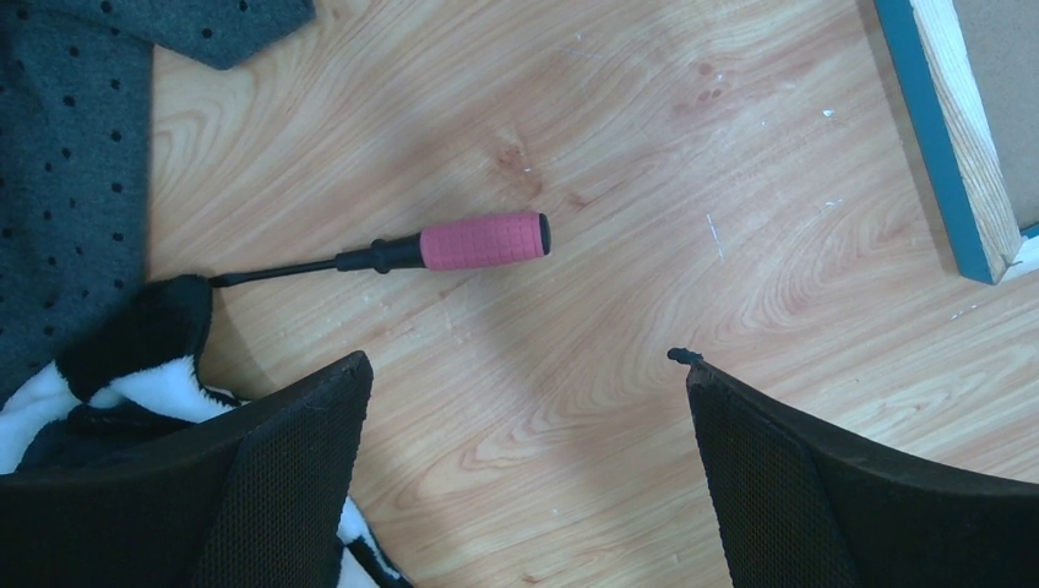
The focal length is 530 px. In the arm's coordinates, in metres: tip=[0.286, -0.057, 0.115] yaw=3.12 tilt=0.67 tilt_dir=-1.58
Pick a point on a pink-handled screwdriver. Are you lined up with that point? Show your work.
Pink-handled screwdriver: pixel (485, 241)
Spot straight below the gripper: (532, 293)
Offset right in the picture: about -0.021 m
Offset up in the picture: about 0.026 m
Picture right, in the arm's axes = (cos(yaw), sin(yaw)) = (cos(3.12), sin(3.12)) = (-1.000, 0.022)
Picture up, in the arm's axes = (-sin(yaw), cos(yaw)) = (-0.022, -1.000)
Move = offset right * picture right + offset up * picture up = -0.021 * (-1.000, 0.022) + 0.026 * (-0.022, -1.000) = (0.020, -0.026) m
Target = tip + move = (0.286, -0.057) + (0.020, -0.026) = (0.306, -0.083) m
Length of the move = sqrt(0.020^2 + (-0.026)^2) = 0.033 m
Lined up (within 0.02 m)? 0.033 >= 0.02, so no
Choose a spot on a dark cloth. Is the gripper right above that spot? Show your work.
Dark cloth: pixel (74, 42)
Spot straight below the gripper: (532, 293)
Offset right in the picture: about -0.193 m
Offset up in the picture: about 0.106 m
Picture right, in the arm's axes = (cos(yaw), sin(yaw)) = (cos(3.12), sin(3.12)) = (-1.000, 0.022)
Picture up, in the arm's axes = (-sin(yaw), cos(yaw)) = (-0.022, -1.000)
Move = offset right * picture right + offset up * picture up = -0.193 * (-1.000, 0.022) + 0.106 * (-0.022, -1.000) = (0.191, -0.110) m
Target = tip + move = (0.286, -0.057) + (0.191, -0.110) = (0.477, -0.167) m
Length of the move = sqrt(0.191^2 + (-0.110)^2) = 0.220 m
Lined up (within 0.02 m)? 0.220 >= 0.02, so no
